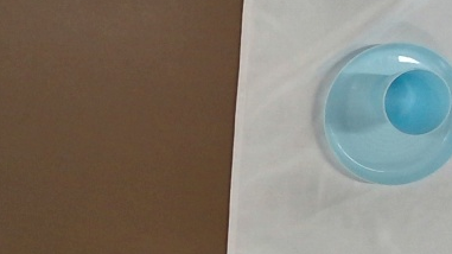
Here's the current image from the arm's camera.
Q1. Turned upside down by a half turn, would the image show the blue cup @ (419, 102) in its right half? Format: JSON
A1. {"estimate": "no"}

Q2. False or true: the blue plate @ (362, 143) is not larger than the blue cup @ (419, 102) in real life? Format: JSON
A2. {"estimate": "false"}

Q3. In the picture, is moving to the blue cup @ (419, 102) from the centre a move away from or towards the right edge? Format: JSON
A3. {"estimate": "towards"}

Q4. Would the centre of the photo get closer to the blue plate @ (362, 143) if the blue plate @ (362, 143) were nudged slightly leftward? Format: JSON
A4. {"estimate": "yes"}

